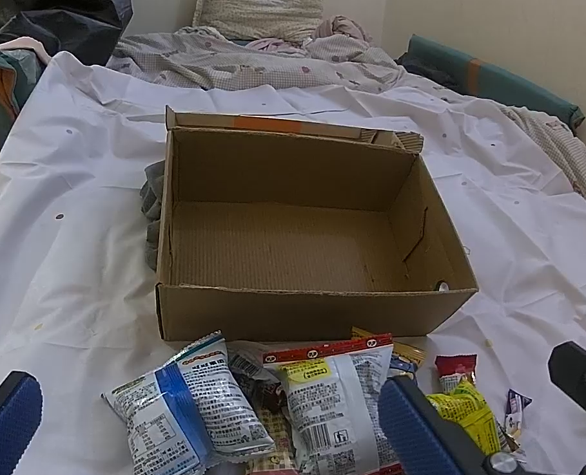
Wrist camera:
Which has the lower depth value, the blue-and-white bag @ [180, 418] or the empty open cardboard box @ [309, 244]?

blue-and-white bag

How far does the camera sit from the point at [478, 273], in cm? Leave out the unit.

48.4

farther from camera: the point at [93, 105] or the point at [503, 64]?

point at [503, 64]

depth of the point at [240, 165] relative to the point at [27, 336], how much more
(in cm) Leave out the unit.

12.1

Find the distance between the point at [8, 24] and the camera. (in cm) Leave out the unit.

51.2

